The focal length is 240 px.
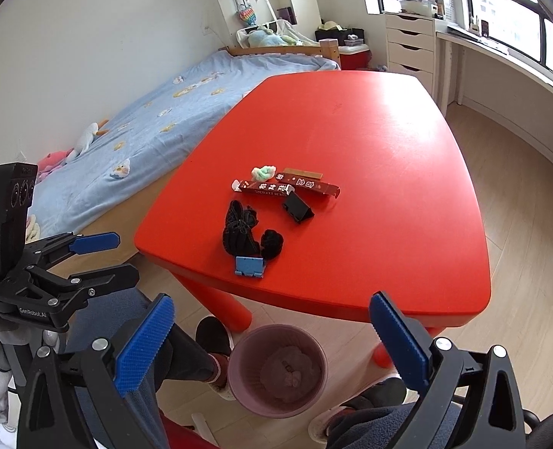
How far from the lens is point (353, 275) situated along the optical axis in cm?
23.0

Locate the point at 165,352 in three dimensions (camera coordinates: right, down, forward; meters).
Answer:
(-0.172, 0.201, 0.299)

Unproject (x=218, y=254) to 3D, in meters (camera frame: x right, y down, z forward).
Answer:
(-0.072, 0.037, 0.285)

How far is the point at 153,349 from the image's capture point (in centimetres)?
8.1

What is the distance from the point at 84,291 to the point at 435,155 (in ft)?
1.515

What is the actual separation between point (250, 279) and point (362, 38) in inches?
91.54

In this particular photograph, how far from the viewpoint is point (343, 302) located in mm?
215

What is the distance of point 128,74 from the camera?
1.184m

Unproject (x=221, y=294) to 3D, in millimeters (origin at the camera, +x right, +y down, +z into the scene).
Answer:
(-131, 167, 538)

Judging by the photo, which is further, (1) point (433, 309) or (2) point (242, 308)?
(2) point (242, 308)

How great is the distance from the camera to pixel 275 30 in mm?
1386

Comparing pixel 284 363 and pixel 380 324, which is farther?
pixel 284 363

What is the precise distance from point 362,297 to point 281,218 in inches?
5.50

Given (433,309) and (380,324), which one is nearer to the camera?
(380,324)

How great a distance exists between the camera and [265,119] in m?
0.488

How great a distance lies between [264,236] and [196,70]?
5.570ft

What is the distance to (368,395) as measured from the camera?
0.437 metres

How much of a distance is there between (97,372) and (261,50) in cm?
159.1

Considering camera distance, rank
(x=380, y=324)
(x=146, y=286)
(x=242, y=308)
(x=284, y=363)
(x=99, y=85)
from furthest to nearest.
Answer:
(x=99, y=85)
(x=146, y=286)
(x=242, y=308)
(x=284, y=363)
(x=380, y=324)

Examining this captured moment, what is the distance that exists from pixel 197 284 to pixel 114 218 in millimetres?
452

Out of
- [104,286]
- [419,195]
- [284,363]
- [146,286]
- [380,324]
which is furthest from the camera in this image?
[146,286]

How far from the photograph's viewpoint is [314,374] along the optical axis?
0.524 metres

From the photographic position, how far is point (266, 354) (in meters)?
0.566
